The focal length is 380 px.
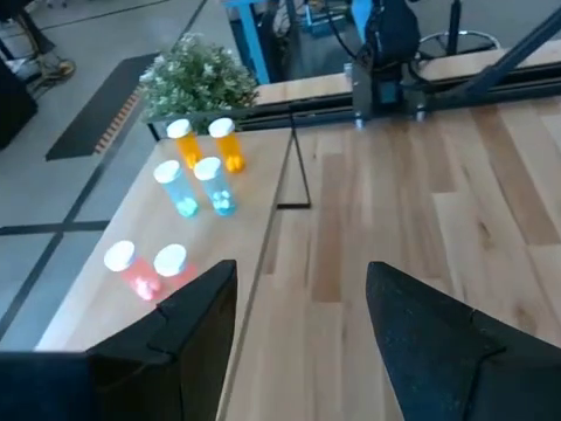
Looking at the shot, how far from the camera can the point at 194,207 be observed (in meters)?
0.418

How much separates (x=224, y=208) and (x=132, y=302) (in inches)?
5.08

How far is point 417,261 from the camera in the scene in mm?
485

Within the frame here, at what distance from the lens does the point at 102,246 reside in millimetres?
416

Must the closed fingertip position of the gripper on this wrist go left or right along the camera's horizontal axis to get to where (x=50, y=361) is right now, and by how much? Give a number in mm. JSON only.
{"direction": "left", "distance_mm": 29}

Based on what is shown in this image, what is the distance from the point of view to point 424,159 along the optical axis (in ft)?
1.994

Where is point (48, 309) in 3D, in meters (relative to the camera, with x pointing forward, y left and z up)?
(1.671, 1.046, -0.445)

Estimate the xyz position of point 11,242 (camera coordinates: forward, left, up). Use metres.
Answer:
(2.079, 1.513, -0.180)

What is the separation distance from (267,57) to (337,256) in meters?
1.550

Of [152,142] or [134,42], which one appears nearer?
[152,142]

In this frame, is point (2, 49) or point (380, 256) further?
point (2, 49)

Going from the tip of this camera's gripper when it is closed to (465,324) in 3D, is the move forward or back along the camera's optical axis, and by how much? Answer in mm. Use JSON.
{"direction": "back", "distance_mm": 40}

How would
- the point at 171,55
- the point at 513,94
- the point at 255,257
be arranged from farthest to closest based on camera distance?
the point at 513,94, the point at 171,55, the point at 255,257

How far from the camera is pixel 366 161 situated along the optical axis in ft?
2.083

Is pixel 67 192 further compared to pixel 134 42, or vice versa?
pixel 134 42

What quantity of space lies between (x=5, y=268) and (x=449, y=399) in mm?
2395

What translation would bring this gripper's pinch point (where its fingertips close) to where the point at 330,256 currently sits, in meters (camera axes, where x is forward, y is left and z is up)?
(0.413, -0.060, -0.044)

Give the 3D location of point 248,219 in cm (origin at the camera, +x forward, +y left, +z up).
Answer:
(39.5, 3.4, -0.9)

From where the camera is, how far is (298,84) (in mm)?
853

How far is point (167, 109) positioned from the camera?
22.76 inches

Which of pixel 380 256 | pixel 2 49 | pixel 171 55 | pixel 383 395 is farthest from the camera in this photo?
pixel 2 49

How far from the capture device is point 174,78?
1.882 ft

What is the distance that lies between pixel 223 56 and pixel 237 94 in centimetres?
6.1

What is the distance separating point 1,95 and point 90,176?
128.8cm

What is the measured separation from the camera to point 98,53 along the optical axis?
3.810m

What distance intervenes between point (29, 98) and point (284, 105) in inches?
127.98

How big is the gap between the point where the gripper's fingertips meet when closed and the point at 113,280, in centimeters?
32.5
